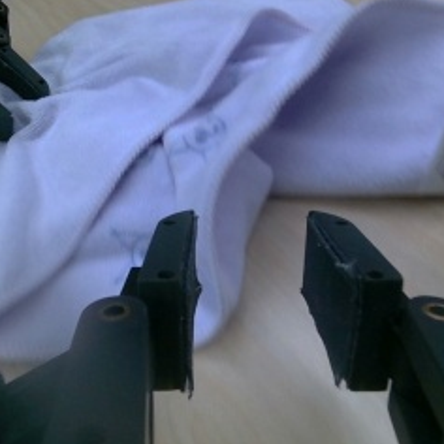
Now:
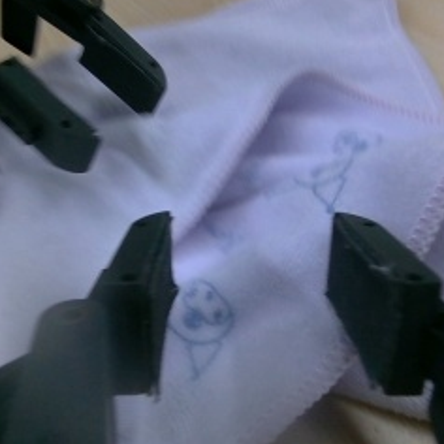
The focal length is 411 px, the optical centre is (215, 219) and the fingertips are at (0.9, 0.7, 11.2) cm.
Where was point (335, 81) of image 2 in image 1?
[290, 18]
